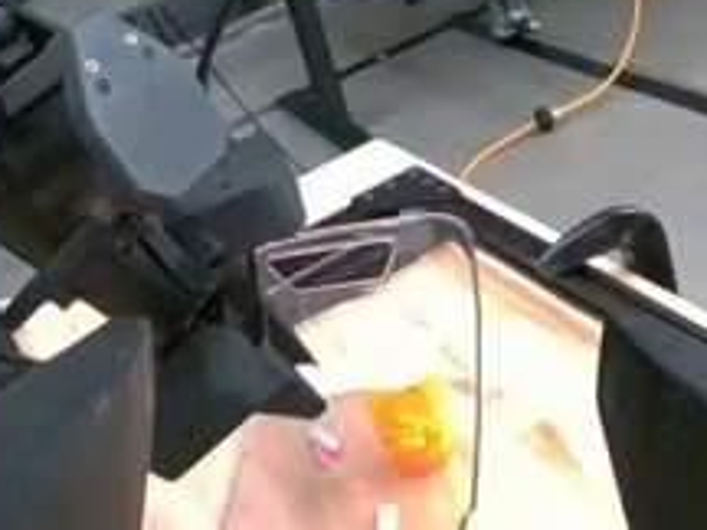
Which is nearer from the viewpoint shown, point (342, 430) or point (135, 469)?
point (135, 469)

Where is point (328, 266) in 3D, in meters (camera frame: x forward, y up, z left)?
(0.612, 0.000, 0.015)

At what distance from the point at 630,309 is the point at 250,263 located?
9.52 inches

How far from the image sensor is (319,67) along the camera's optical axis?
283.0 centimetres

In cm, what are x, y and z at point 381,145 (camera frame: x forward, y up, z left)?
(87.3, 10.0, -2.2)

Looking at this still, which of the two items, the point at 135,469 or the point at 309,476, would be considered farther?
the point at 309,476

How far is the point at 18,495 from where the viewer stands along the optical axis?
0.225 feet

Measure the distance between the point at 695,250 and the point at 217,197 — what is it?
1777 mm

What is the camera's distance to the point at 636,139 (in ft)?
8.155

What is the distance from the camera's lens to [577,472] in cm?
54.2

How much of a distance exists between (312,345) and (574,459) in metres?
0.153

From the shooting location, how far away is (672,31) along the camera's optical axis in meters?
2.924

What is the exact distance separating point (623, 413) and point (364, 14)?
357.5 cm

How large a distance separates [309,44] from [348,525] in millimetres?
2377

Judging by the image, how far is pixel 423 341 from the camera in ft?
1.799

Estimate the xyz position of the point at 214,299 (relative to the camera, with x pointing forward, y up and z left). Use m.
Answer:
(0.479, -0.015, 0.063)

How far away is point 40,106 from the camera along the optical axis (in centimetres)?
42.5

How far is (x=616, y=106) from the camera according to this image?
8.679 ft

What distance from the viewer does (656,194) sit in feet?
7.443

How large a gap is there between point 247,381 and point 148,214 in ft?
0.279
